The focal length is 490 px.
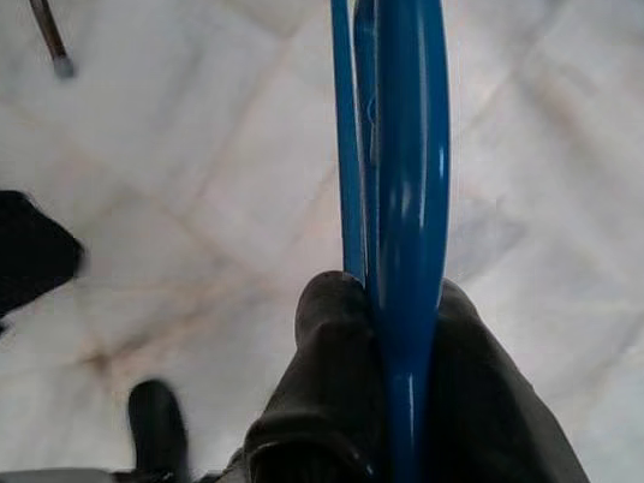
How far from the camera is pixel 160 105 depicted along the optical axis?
69.1cm

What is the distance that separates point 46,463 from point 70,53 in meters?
0.60

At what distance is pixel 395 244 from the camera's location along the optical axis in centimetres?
6.4

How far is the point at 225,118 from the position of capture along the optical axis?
26.97 inches

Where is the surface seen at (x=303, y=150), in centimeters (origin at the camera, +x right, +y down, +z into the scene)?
(-2.6, -12.6, 67.8)

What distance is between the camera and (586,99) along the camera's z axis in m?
0.68

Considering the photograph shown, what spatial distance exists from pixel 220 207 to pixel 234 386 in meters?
0.25

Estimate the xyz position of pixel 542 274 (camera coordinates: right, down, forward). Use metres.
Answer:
(0.295, 0.044, 0.662)

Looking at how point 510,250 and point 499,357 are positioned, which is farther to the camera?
point 510,250

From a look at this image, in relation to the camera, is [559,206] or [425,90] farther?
[559,206]

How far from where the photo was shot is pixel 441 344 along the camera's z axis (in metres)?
0.07

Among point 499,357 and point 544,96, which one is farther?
point 544,96

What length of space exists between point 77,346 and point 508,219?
0.62 meters

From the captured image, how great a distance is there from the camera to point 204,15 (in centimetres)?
70.2

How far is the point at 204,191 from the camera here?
67.6 cm

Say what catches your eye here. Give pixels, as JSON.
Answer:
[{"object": "blue hanger", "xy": [400, 149]}]

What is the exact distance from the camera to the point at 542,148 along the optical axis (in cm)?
67.6

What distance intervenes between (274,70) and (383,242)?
0.68 m
